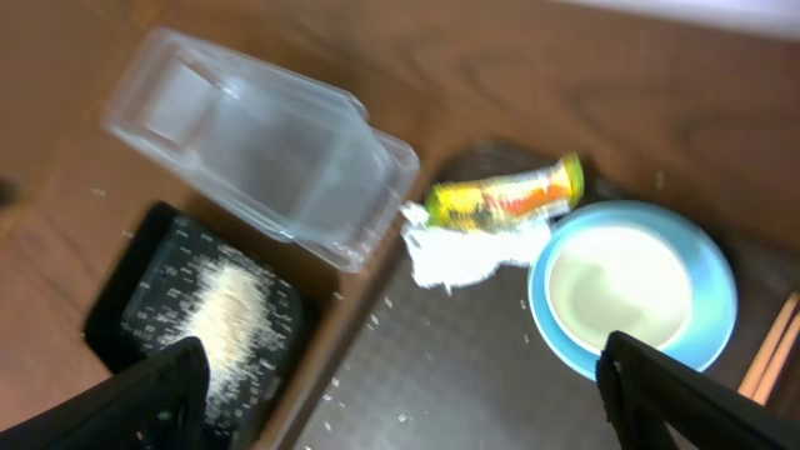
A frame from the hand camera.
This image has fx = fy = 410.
* **lateral move to align with the light blue bowl at pixel x=695, y=349:** Right 19 cm
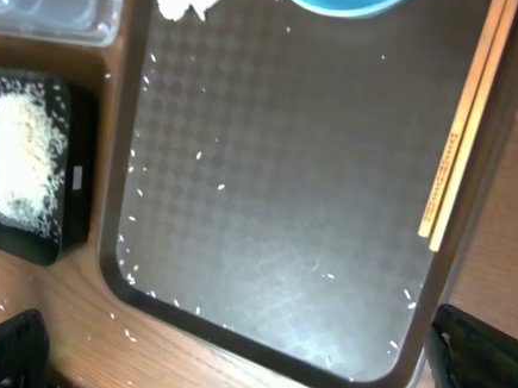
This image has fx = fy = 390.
* **lateral move to align with the light blue bowl at pixel x=351, y=7:** Right 8 cm
